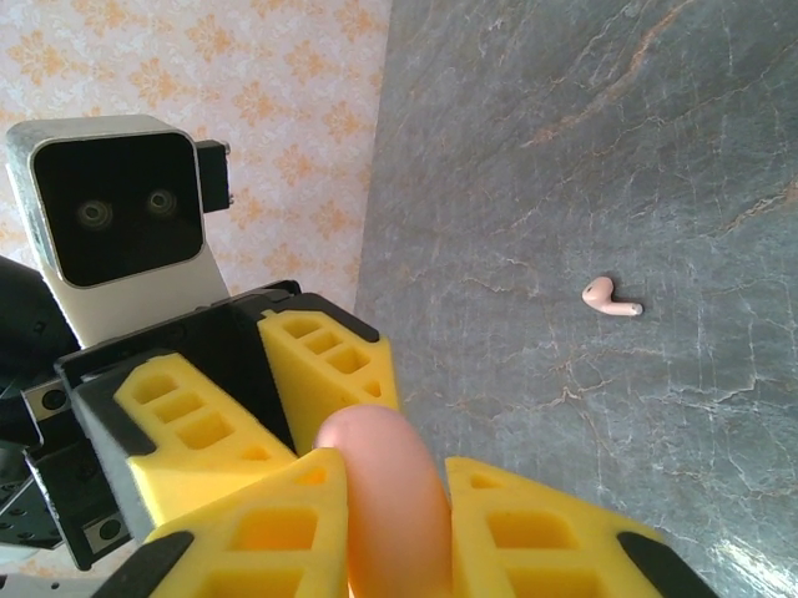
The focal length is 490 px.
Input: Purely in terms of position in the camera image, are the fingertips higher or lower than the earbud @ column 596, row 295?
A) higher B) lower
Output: B
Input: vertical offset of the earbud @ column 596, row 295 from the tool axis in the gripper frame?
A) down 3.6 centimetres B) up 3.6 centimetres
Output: A
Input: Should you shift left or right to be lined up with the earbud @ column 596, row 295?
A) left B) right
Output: B
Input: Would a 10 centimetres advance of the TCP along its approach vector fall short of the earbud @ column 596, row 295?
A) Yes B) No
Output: A
